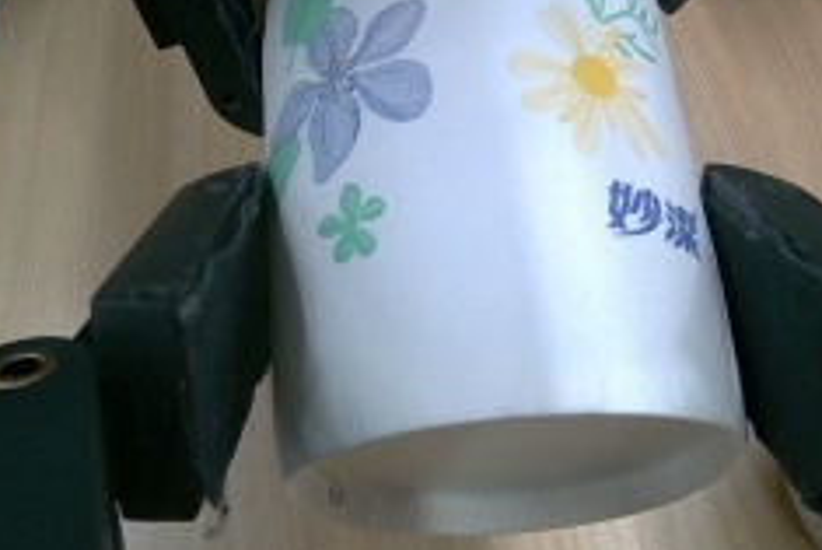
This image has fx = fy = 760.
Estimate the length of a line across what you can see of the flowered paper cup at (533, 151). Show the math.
True size ~ 4.7 cm
Endpoints: (276, 195), (683, 127)
Size in the image = sqrt((683 - 276)**2 + (195 - 127)**2) = 413 px
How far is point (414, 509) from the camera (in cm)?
8.8
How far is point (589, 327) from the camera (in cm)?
6.8
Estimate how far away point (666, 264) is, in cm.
7.5
